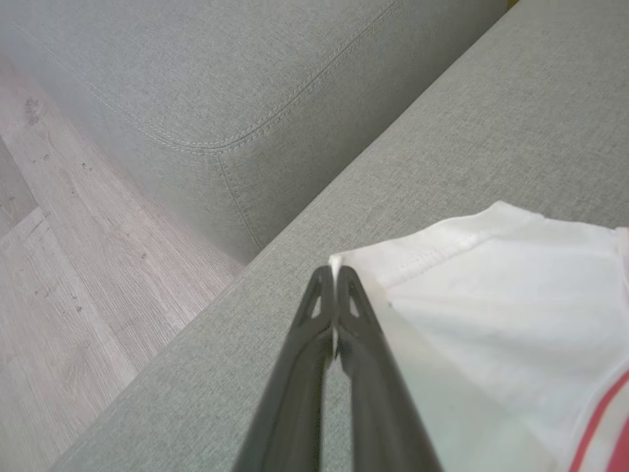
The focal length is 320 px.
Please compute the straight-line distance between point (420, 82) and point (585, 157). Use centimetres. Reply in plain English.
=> The distance separating point (420, 82) and point (585, 157) is roughly 24.8 cm.
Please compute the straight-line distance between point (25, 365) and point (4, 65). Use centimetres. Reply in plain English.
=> The distance separating point (25, 365) and point (4, 65) is roughly 112.5 cm.
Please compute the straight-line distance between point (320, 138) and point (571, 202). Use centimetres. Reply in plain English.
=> The distance separating point (320, 138) and point (571, 202) is roughly 22.4 cm.
